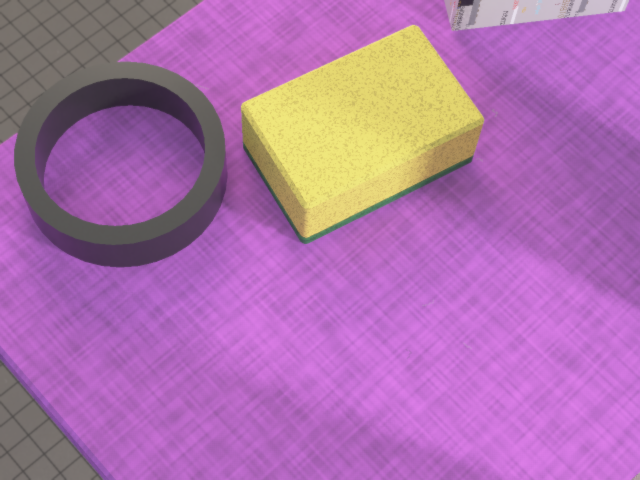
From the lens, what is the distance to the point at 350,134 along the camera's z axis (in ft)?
1.729

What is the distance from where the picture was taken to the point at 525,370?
0.523 m

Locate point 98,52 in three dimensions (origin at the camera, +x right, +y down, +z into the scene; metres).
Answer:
(-0.294, -0.248, 1.585)

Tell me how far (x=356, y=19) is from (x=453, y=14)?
4.9 cm

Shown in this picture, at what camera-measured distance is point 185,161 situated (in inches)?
22.13

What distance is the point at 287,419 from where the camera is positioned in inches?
20.08

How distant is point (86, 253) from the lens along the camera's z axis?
0.529 meters

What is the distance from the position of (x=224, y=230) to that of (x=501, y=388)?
0.470 ft

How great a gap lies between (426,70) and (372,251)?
0.281ft

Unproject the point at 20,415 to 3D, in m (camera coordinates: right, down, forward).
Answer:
(-0.343, 0.201, 1.370)

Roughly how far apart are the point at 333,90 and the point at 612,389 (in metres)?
0.180

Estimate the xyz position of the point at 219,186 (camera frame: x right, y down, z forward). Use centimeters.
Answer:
(-4.5, -2.4, 53.6)

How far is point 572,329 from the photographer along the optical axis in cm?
53.2

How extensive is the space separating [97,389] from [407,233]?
156mm

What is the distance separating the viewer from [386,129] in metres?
0.529

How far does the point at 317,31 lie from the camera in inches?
23.47

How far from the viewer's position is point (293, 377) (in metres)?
0.518

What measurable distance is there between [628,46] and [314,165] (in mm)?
187

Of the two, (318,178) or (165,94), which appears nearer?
(318,178)
